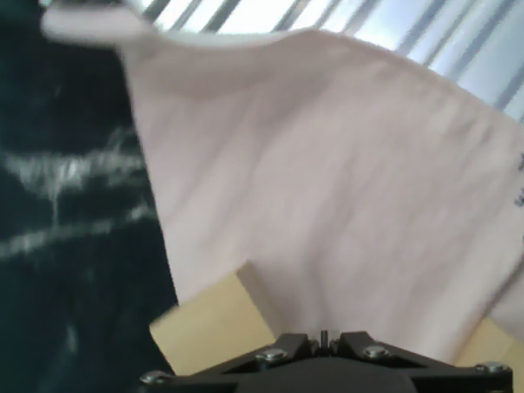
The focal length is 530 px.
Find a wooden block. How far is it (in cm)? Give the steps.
Pixel: (227, 322)
Opposite edges: (167, 359), (268, 297)
Size in pixels = √((268 - 167)² + (359 - 297)²) = 119 px
Actual size ≈ 7.1 cm
Distance = focal length × actual size / size in pixels = 530 × 7.1 / 119 = 31.6 cm
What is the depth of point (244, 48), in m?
0.36
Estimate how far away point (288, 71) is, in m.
0.37
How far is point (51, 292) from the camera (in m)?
0.37
